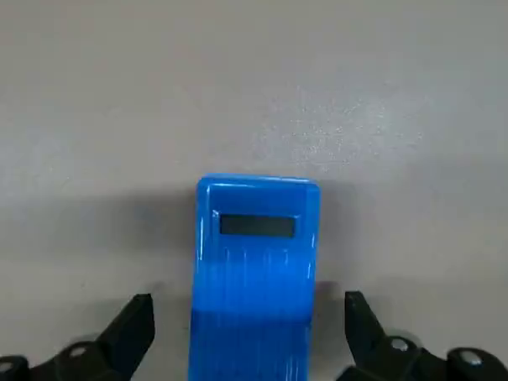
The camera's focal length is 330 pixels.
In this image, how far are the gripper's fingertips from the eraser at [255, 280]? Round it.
That's about 3 centimeters.

